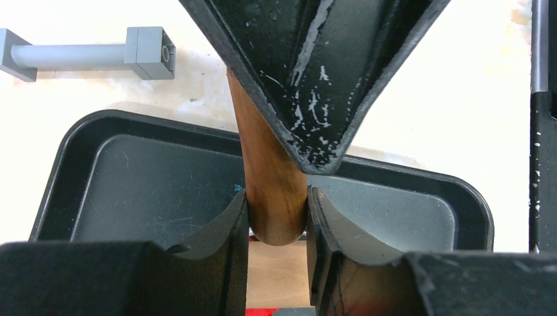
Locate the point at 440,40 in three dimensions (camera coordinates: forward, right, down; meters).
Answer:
(0.265, 0.148, -0.110)

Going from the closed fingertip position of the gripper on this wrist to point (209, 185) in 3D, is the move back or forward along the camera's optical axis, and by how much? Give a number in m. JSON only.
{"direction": "forward", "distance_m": 0.091}

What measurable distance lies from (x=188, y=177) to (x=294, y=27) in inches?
7.89

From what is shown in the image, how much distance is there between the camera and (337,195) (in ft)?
0.79

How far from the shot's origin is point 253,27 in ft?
0.21

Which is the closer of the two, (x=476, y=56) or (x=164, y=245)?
(x=164, y=245)

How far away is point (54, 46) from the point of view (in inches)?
9.20

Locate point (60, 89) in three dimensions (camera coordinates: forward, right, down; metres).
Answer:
(0.252, -0.201, -0.062)

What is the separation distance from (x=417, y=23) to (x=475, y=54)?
0.26 m

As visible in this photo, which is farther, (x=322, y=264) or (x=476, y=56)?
(x=476, y=56)

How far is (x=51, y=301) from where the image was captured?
3.0 cm

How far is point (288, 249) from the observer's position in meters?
0.16

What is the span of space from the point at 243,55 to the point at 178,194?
0.20 meters

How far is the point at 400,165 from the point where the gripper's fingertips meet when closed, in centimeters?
11.9

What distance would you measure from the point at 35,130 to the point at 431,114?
35.2cm

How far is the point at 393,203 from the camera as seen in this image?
0.788ft

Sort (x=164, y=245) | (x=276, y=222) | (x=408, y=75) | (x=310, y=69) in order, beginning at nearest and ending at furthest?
(x=310, y=69), (x=276, y=222), (x=164, y=245), (x=408, y=75)

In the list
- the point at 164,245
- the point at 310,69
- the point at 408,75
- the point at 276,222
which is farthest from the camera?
the point at 408,75

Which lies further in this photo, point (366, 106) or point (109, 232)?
point (109, 232)

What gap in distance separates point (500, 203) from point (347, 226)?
22.3cm

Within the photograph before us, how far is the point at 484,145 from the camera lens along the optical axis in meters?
0.25

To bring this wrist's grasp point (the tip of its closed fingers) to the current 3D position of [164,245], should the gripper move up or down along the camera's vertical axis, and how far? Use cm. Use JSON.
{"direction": "down", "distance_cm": 5.2}

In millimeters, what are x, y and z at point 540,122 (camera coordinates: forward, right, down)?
(252, 231, -32)

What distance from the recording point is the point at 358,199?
24.0 cm

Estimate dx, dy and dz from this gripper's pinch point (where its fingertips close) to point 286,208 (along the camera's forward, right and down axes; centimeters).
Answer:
(-2.7, 0.1, 0.2)

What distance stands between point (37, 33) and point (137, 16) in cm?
9.3

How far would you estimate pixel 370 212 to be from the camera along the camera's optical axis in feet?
0.78
